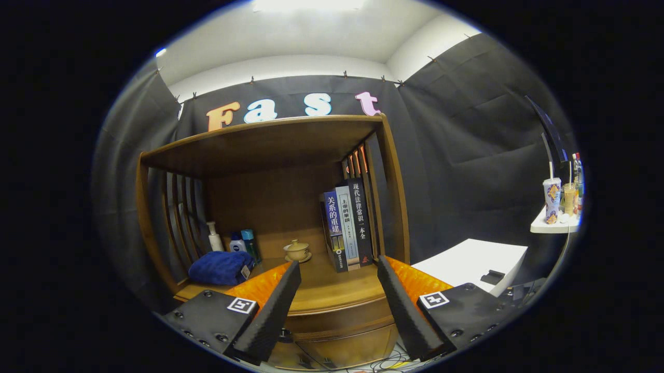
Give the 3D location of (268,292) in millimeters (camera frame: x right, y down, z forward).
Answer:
(-41, 70, 82)

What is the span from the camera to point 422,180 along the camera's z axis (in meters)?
1.163

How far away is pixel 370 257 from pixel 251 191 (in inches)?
20.12

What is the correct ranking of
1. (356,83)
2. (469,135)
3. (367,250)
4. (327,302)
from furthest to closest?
(356,83) > (469,135) > (367,250) > (327,302)

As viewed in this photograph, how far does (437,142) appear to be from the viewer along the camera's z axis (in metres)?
1.073

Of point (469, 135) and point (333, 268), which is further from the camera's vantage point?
point (469, 135)

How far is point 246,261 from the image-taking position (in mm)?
452

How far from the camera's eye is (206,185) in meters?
0.568

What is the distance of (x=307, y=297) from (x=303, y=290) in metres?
0.033

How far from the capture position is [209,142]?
1.035 feet

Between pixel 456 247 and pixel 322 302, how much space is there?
23.45 inches

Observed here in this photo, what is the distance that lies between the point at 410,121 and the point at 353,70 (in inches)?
33.89

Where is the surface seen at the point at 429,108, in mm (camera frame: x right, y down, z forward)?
(784, -819, 1101)

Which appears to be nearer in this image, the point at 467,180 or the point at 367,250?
the point at 367,250

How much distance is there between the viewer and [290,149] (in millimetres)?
478

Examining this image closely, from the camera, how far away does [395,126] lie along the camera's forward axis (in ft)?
3.866

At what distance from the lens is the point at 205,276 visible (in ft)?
1.066

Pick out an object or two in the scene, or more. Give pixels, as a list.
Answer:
- cabinet (394,207)
- shut drawer (337,318)
